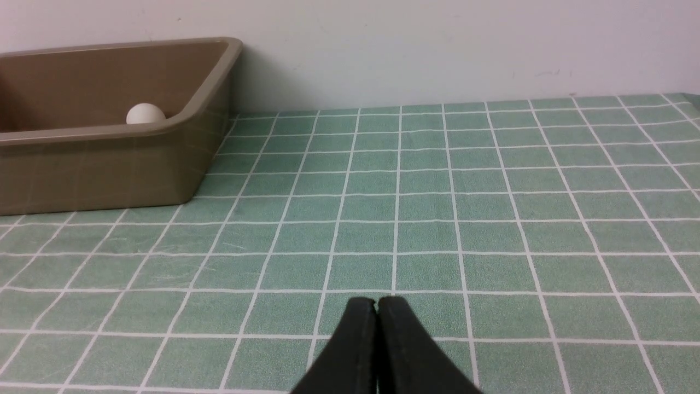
Check: point <63, 241> nearer than 64 centimeters to camera?
yes
Distance of the ball located at <145, 114> from the lens? No need to be exact. Answer in a sentence.
The distance between the camera and the ball located at <145, 114> comes out to 55 centimeters.
What's the extra depth of point <69, 144> beyond point <352, 373>? No need to be exact. Answer in a sentence.
Relative to the camera, point <69, 144> is deeper than point <352, 373> by 31 centimeters.
What's the camera depth reading for the box located at <104, 164>? No need to be exact. Answer in a sentence.
The box located at <104, 164> sits 41 centimeters from the camera.
please estimate depth for point <223, 229>
No need to be exact. Answer in a sentence.
The camera sees point <223, 229> at a depth of 41 centimeters.
Depth reading at point <658, 33>? No need to be exact. Answer in a sentence.
In this image, the depth of point <658, 33> is roughly 52 centimeters.
What's the distance from my viewpoint to point <74, 78>? No need to be exact. Answer in a sentence.
The distance between the lens and point <74, 78> is 57 centimeters.
please estimate depth for point <517, 169>
No need to be exact. Answer in a sentence.
The range from the camera to point <517, 169> is 45 centimeters.
